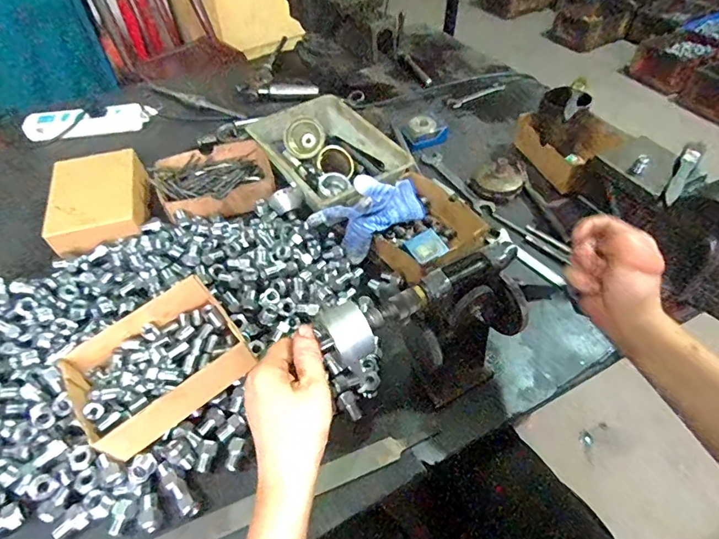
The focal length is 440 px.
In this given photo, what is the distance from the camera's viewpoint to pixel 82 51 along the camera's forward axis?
5.591 feet

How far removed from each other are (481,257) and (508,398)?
0.197m

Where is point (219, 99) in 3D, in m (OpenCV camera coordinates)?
(-0.296, -0.361, 0.938)

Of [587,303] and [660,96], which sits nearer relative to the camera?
[587,303]

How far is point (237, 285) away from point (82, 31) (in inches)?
66.30

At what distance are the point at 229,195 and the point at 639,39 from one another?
7.940ft

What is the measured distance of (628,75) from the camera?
231.7 cm

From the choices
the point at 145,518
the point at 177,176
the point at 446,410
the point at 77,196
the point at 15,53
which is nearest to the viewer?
the point at 145,518

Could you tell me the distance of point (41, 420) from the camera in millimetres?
440

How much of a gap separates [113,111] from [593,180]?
33.56 inches

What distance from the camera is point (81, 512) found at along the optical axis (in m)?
0.402

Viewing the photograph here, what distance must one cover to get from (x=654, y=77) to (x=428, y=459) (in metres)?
2.584

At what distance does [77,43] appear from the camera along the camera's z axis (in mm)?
1686

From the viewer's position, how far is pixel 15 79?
1.706 meters

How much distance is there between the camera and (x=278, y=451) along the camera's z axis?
0.982 feet

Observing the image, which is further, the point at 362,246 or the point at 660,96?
the point at 660,96

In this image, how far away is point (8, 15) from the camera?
1.581m

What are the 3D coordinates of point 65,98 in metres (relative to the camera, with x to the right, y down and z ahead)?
(-1.185, -0.687, 1.782)

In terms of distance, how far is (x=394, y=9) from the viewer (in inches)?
60.57

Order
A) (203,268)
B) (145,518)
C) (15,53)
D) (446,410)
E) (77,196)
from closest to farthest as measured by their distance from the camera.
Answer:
(145,518)
(446,410)
(203,268)
(77,196)
(15,53)

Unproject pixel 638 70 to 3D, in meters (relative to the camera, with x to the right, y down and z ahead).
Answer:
(1.411, -1.006, 2.239)

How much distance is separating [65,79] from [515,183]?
6.073 ft

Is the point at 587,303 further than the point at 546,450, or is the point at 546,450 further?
the point at 546,450
